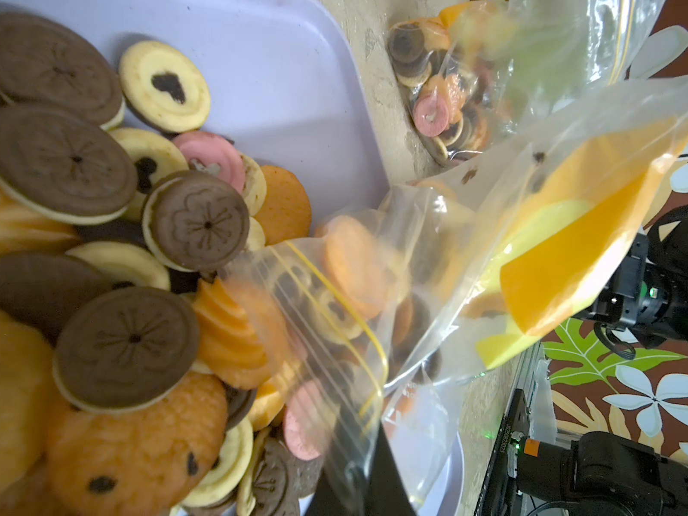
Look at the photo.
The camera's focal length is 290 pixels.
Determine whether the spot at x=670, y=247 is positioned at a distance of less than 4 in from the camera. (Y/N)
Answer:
N
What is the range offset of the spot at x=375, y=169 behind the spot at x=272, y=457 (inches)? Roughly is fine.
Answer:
4 in
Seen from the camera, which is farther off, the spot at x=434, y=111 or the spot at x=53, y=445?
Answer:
The spot at x=434, y=111
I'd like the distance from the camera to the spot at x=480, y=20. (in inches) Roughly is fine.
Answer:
9 in
